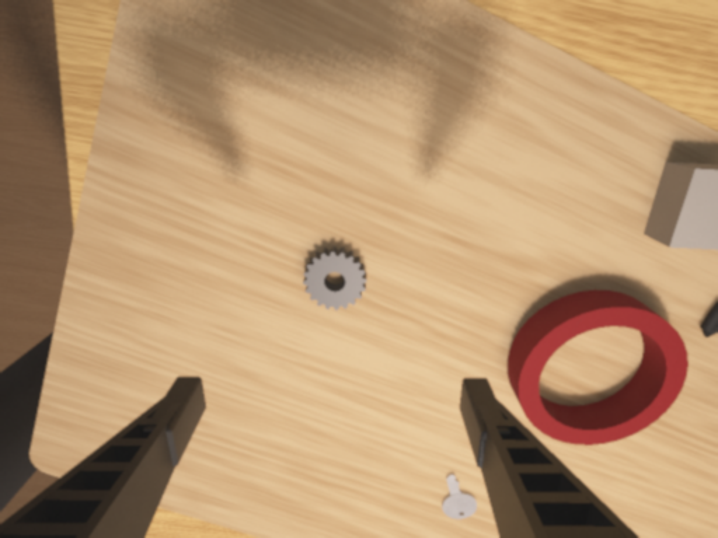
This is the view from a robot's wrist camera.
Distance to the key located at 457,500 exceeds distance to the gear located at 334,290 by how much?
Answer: 7.2 centimetres
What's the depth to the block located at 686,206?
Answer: 22.7 centimetres
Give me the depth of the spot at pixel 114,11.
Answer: 21.8 centimetres
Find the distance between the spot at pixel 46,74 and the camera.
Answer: 78.3 centimetres
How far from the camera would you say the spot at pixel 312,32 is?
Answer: 22.0 centimetres
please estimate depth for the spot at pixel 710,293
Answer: 27.2 centimetres
